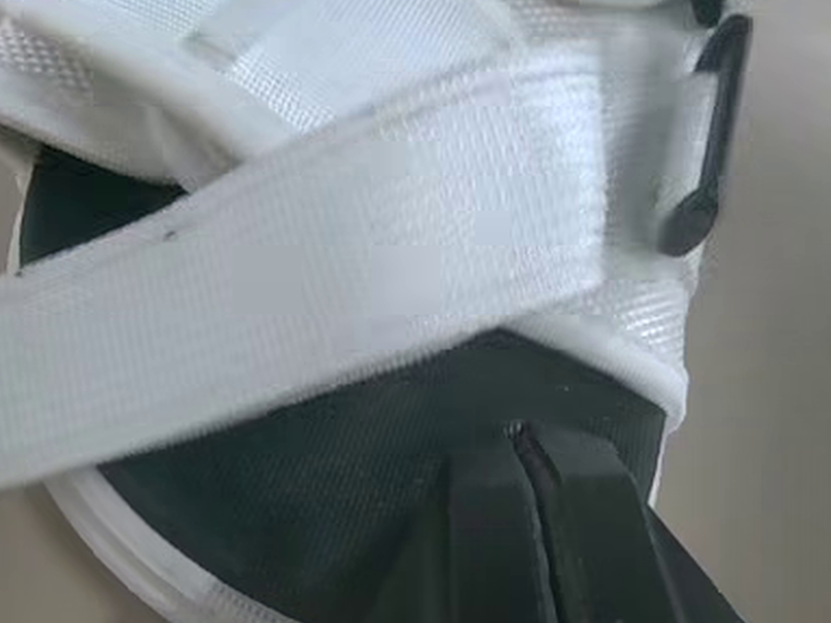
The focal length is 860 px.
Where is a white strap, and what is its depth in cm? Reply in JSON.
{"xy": [437, 218], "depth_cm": 8.9}
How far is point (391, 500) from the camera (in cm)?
9.4
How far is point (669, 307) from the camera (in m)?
0.121
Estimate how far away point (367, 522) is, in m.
0.094
